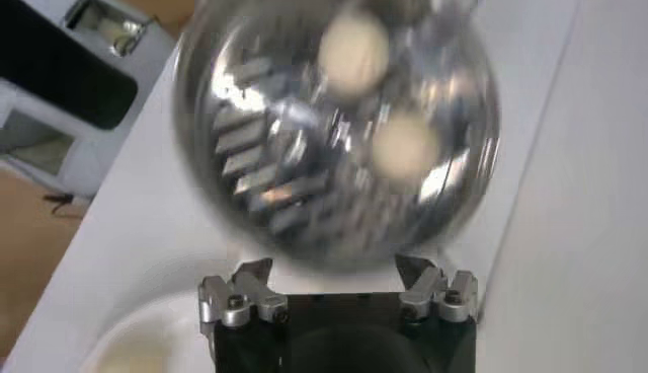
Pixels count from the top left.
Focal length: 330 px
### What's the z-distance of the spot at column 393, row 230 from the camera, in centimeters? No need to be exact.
35

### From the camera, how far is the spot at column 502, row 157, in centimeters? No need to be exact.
57

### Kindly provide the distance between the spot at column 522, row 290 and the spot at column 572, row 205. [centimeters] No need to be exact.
18

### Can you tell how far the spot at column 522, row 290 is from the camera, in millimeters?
554

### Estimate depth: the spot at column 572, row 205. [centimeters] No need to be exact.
59

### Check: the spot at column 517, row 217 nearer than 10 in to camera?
No

